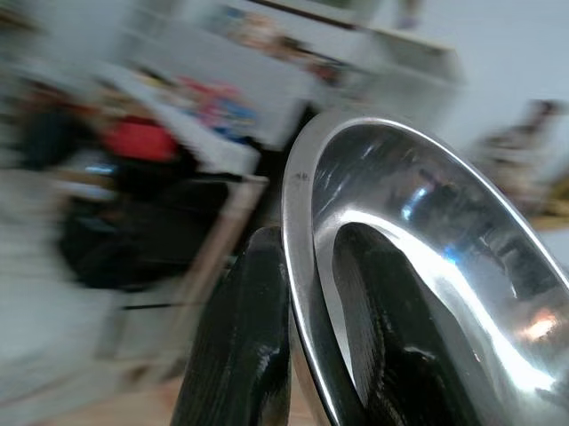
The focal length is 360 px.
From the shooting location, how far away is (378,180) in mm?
166

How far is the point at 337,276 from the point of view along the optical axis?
94mm

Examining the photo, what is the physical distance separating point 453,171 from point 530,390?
107 millimetres

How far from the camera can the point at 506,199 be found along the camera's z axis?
182mm

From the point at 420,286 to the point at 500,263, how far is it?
15.0 cm

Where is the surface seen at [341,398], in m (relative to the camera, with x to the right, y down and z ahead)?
(0.010, 0.033, 0.065)

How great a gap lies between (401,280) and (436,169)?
0.409 feet

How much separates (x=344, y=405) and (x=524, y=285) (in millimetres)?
165

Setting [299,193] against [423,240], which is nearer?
[299,193]

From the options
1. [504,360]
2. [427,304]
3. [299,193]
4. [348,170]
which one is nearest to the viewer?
[427,304]

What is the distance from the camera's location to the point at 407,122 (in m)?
0.158

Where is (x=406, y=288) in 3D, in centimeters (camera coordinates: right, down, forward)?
(2.2, 1.4, 6.7)

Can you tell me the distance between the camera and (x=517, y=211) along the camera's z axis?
0.602 feet

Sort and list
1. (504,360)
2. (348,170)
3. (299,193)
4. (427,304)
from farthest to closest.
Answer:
(504,360) → (348,170) → (299,193) → (427,304)

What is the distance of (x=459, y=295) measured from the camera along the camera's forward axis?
0.609 ft

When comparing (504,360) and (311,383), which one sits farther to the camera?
(504,360)

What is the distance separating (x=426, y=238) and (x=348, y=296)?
4.79 inches

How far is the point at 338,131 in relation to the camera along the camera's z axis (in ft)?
0.411

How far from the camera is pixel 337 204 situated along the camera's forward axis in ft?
0.496

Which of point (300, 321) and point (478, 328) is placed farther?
point (478, 328)

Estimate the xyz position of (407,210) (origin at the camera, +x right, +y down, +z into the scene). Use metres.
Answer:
(0.060, -0.002, 0.183)

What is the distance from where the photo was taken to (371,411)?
63 mm
